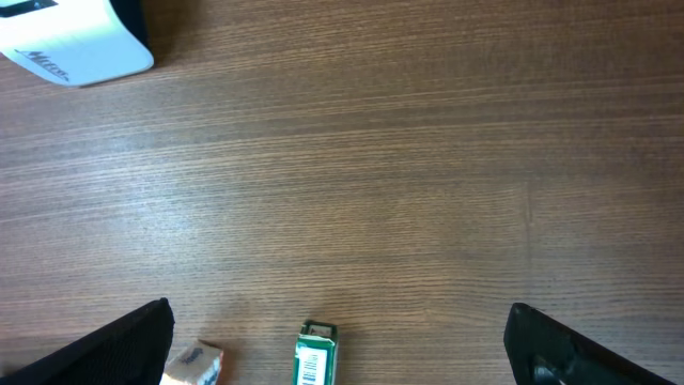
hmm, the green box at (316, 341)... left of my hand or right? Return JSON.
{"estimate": "left"}
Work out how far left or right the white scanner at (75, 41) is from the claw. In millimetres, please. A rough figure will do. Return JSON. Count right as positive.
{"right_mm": -176}
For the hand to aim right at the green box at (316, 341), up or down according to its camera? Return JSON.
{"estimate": "down"}
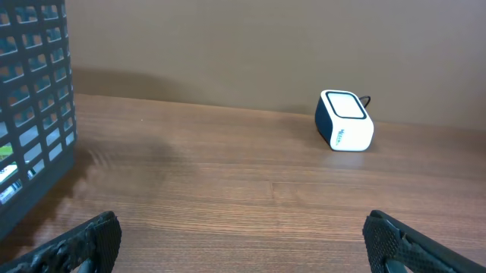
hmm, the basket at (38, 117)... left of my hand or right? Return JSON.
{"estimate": "left"}
